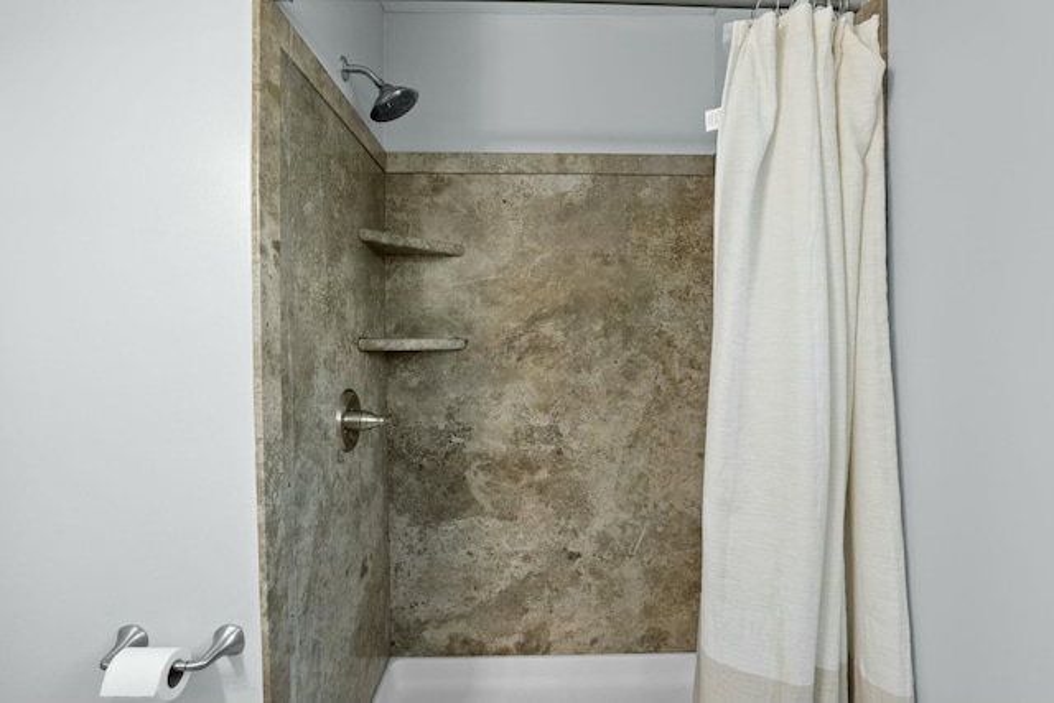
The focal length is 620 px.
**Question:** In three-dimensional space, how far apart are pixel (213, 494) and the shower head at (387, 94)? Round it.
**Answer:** 92 cm

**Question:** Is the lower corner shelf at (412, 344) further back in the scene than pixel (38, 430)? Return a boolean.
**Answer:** true

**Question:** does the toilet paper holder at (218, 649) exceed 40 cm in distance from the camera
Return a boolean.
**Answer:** true

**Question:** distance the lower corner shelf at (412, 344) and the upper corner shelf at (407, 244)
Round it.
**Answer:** 26 cm

